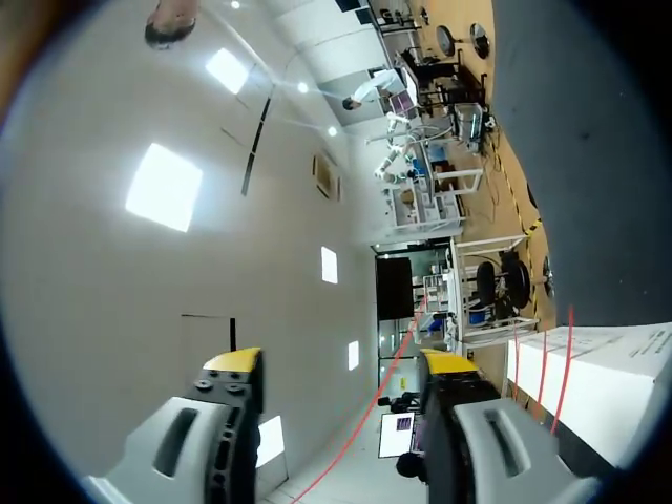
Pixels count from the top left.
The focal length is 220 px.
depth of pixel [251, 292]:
212 centimetres
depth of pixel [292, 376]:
251 centimetres
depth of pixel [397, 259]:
218 centimetres
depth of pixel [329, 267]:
392 centimetres
